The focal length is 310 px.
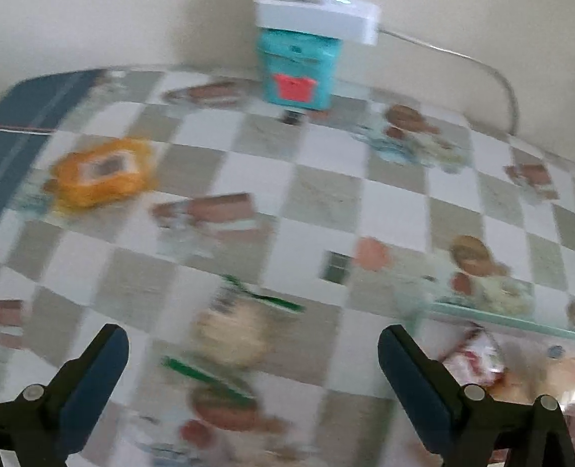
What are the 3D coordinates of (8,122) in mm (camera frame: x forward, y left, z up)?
(334, 458, 194)

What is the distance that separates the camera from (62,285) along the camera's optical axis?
0.730 feet

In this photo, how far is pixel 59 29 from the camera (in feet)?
1.025

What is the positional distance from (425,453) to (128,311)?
26.1 centimetres

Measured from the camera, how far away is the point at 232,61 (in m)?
0.360

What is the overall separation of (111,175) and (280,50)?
7.71 inches

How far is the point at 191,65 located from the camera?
36.8 cm

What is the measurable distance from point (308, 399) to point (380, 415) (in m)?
0.056

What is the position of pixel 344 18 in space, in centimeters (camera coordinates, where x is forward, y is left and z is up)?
(22.9, -5.7, 19.3)

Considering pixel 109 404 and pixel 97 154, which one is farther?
pixel 97 154

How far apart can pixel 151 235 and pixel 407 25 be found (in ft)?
1.143

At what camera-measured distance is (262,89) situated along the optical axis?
34.6 cm

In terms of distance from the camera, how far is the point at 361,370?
0.207 metres

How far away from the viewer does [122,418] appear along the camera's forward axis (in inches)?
7.00

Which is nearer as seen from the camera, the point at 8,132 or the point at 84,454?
the point at 84,454

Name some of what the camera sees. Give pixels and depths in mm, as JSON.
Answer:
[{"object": "orange packet", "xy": [102, 177], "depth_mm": 232}, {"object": "teal box", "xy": [298, 71], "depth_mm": 281}, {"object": "white power strip", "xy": [318, 15], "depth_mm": 233}, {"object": "green-edged wrapper", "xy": [233, 333], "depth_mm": 197}]

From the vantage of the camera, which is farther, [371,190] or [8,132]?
[8,132]

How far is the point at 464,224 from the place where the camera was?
0.269 m
